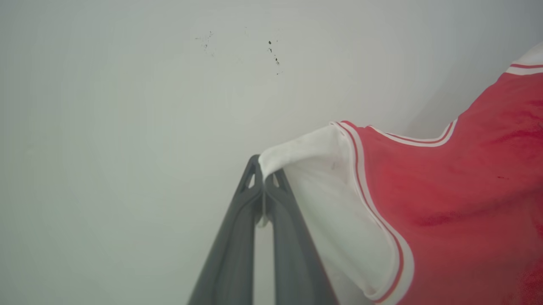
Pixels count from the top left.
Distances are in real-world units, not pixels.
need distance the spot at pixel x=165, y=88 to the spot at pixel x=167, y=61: roughly 1.6in
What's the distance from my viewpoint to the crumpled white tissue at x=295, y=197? crumpled white tissue not visible
